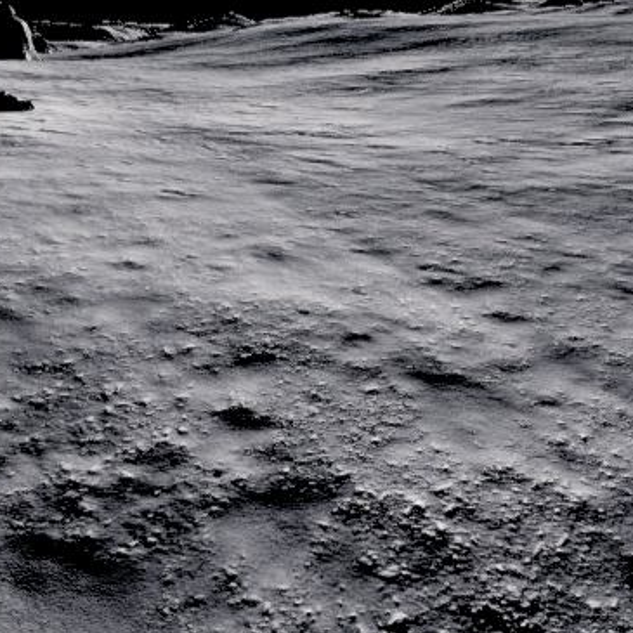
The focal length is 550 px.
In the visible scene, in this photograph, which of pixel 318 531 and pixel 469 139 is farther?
pixel 469 139

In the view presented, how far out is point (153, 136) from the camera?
20.0m

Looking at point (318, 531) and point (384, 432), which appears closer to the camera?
point (318, 531)

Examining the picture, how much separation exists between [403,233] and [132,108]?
22127mm

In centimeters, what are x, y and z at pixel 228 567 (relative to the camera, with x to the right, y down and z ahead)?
(-65, 194, 470)

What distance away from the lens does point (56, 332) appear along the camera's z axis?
7544 millimetres

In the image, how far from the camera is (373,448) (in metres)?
5.75

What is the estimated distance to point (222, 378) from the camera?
6.76 m

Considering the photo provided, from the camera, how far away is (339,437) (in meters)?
5.90

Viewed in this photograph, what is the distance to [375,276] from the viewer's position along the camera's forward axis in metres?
9.20

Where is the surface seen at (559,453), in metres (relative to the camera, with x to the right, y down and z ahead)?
(2.53, 1.41, 5.60)

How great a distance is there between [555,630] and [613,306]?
17.9 ft

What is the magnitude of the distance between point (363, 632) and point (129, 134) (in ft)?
63.4

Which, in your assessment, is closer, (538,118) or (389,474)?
(389,474)

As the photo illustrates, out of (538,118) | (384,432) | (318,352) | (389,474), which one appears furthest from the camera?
(538,118)

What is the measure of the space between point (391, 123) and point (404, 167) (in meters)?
8.22

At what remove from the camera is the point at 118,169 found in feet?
48.5

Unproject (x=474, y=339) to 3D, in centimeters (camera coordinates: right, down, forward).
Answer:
(221, 30, 751)

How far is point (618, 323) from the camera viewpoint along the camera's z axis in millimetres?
7668

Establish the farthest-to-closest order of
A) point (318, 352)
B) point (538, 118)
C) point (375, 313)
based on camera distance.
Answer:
point (538, 118)
point (375, 313)
point (318, 352)

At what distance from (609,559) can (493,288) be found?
16.1 ft

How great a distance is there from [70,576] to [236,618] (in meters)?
1.34

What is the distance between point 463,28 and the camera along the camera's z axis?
66.9m
